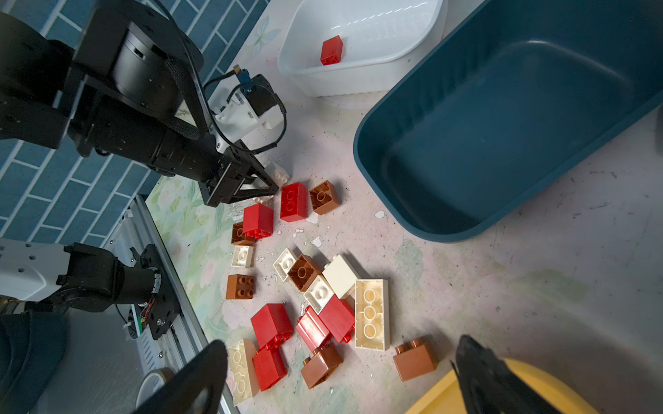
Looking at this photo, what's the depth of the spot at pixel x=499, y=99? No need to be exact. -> 0.26 m
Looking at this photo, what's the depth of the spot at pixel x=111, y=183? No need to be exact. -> 0.59 m
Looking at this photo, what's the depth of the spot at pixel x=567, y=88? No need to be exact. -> 0.23 m
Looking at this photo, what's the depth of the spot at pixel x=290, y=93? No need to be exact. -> 0.44 m
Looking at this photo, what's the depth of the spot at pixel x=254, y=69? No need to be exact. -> 0.53 m
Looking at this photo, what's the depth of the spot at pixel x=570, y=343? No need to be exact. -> 0.18 m
